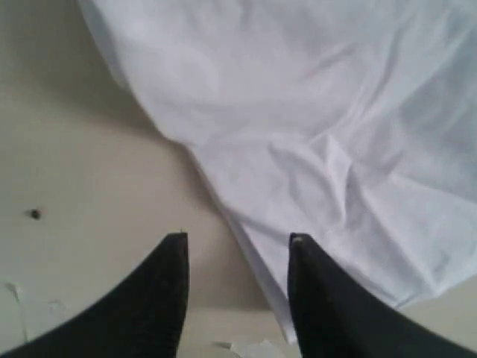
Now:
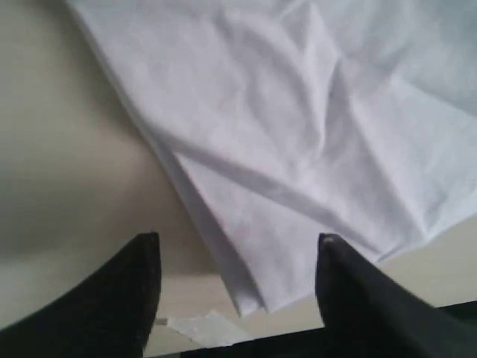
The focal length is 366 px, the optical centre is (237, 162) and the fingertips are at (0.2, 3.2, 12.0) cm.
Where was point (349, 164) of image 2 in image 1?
[366, 233]
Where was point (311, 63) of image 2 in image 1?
[331, 168]
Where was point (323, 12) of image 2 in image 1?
[338, 138]
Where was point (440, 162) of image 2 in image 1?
[441, 232]
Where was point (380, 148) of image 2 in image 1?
[388, 221]
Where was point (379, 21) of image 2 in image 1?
[378, 139]
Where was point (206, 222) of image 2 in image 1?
[262, 271]
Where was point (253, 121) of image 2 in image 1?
[293, 204]
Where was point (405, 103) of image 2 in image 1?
[405, 190]
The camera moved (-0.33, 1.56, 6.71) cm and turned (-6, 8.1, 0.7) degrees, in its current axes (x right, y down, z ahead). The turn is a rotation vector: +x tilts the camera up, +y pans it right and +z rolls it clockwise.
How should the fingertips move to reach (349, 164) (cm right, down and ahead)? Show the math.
Match in image 1: (366, 233)
Lens distortion: small
With the camera's turn undone = (366, 233) rotated by (6, -8.1, -0.7) degrees = (309, 191)
Disparity in x = 309 - 349 = -40 px
Pixels from centre = 309 - 237 = 72 px
Depth = (focal length * move right - pixels from centre * move ahead) / disparity = (366 * (-0.33) - 72 * 6.71) / (-40) = (-120.78 - 483.12) / (-40) = -603.9 / (-40) = 15.1 cm
Right of the camera = (x - centre x) * depth / focal length = (349 - 237) * 15.1 / 366 = 4.6 cm
Down from the camera = (y - centre y) * depth / focal length = (164 - 162) * 15.1 / 366 = 0.1 cm
Offset = (right, down, depth) - fingertips = (4.6, 0.1, 15.1) - (0.2, 3.2, 12.0) = (4.4, -3.1, 3.1) cm
Between the fingers? no
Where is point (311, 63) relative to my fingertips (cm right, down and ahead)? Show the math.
Match in image 1: (331, 168)
Lens distortion: small
With the camera's turn undone = (331, 168) rotated by (6, -8.1, -0.7) degrees = (277, 129)
Disparity in y = 129 - 63 = 66 px
Pixels from centre = 129 - 162 = -33 px
Depth = (focal length * move down - pixels from centre * move ahead) / disparity = (366 * 1.56 - (-33) * 6.71) / 66 = (570.96 - (-221.43)) / 66 = 792.39 / 66 = 12.0 cm
Right of the camera = (x - centre x) * depth / focal length = (311 - 237) * 12.0 / 366 = 2.4 cm
Down from the camera = (y - centre y) * depth / focal length = (63 - 162) * 12.0 / 366 = -3.2 cm
Offset = (right, down, depth) - fingertips = (2.4, -3.2, 12.0) - (0.2, 3.2, 12.0) = (2.2, -6.4, 0.0) cm
Between the fingers? no
